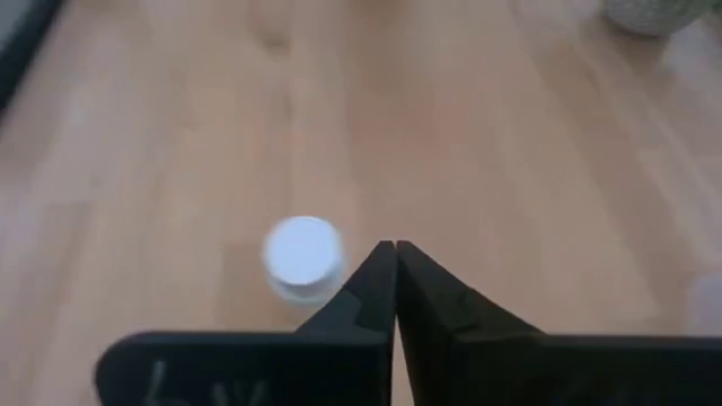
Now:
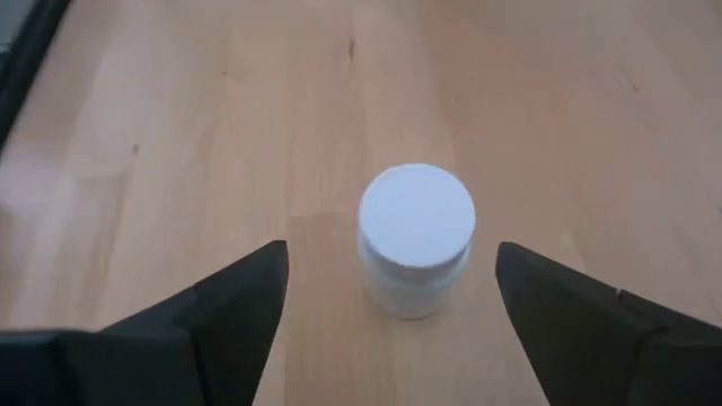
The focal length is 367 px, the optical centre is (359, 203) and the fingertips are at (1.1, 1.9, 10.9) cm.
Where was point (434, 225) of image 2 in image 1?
[312, 257]
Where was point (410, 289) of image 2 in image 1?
[297, 299]
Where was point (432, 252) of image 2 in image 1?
[309, 275]
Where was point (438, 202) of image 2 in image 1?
[316, 243]
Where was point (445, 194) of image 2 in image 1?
[317, 240]
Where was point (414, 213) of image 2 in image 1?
[300, 250]
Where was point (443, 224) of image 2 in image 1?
[317, 258]
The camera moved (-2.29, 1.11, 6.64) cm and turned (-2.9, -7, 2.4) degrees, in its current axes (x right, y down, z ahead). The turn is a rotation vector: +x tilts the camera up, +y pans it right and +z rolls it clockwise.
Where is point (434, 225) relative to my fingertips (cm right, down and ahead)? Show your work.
In image 1: (312, 257)
Lens distortion: small
Corrected for the turn = (312, 257) rotated by (2.9, 7, -2.4) degrees = (359, 239)
Disparity in x = 359 - 434 = -75 px
Pixels from centre = 359 - 359 = 0 px
Depth = (focal length × move right - pixels from centre × move ahead) / disparity = (367 × (-2.29) - 0 × 6.64) / (-75) = (-840.43 - 0) / (-75) = -840.43 / (-75) = 11.2 cm
Right of the camera = (x - centre x) × depth / focal length = (434 - 359) × 11.2 / 367 = 2.3 cm
Down from the camera = (y - centre y) × depth / focal length = (225 - 203) × 11.2 / 367 = 0.7 cm
From the fingertips = (right, down, depth) - fingertips = (2.3, 0.7, 11.2) - (1.1, 1.9, 10.9) = (1.2, -1.2, 0.3) cm
Between the fingers? maybe
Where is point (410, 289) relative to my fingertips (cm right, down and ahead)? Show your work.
In image 1: (297, 299)
Lens distortion: small
Corrected for the turn = (297, 299) rotated by (2.9, 7, -2.4) degrees = (346, 280)
Disparity in x = 346 - 410 = -64 px
Pixels from centre = 346 - 359 = -13 px
Depth = (focal length × move right - pixels from centre × move ahead) / disparity = (367 × (-2.29) - (-13) × 6.64) / (-64) = (-840.43 - (-86.32)) / (-64) = -754.11 / (-64) = 11.8 cm
Right of the camera = (x - centre x) × depth / focal length = (410 - 359) × 11.8 / 367 = 1.6 cm
Down from the camera = (y - centre y) × depth / focal length = (289 - 203) × 11.8 / 367 = 2.8 cm
From the fingertips = (right, down, depth) - fingertips = (1.6, 2.8, 11.8) - (1.1, 1.9, 10.9) = (0.5, 0.9, 0.9) cm
Between the fingers? maybe
